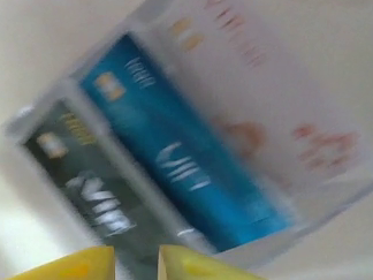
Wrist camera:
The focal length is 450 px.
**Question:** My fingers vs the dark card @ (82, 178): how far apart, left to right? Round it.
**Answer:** Left 2 cm.

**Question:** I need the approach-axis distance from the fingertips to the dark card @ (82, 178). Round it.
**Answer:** Roughly 9 cm.

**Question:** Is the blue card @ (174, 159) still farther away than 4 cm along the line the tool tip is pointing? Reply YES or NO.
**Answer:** YES.

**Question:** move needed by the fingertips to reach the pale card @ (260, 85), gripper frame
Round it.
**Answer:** Right 5 cm, up 0 cm, forward 8 cm.

